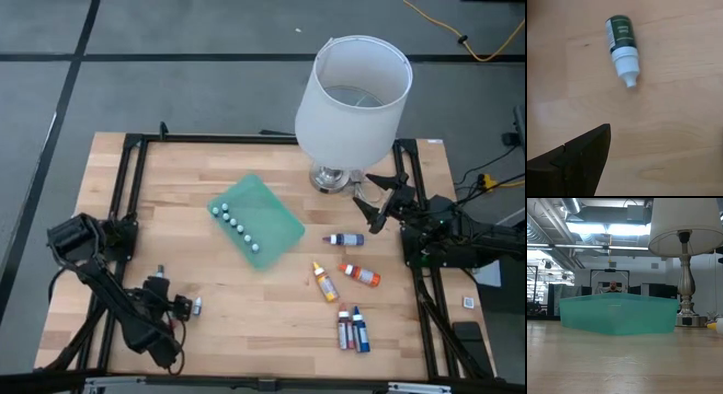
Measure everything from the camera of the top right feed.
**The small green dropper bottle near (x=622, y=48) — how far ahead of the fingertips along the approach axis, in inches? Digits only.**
0.9

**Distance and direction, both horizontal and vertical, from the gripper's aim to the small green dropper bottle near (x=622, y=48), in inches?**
left: 1.0 and up: 1.9

